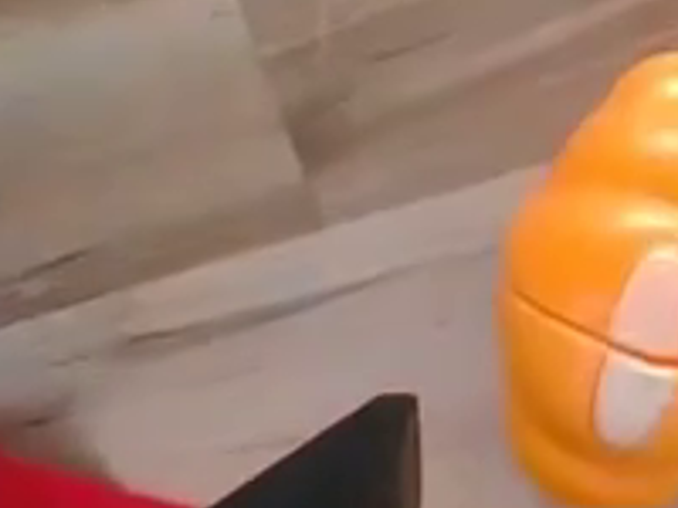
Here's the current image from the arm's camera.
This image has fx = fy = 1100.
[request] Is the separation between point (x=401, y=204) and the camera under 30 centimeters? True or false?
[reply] true
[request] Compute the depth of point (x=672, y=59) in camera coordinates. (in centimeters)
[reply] 15.3 centimeters
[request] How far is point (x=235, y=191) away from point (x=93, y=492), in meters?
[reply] 0.061 meters
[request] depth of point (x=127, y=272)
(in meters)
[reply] 0.199 meters
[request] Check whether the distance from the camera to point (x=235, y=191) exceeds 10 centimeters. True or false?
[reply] true
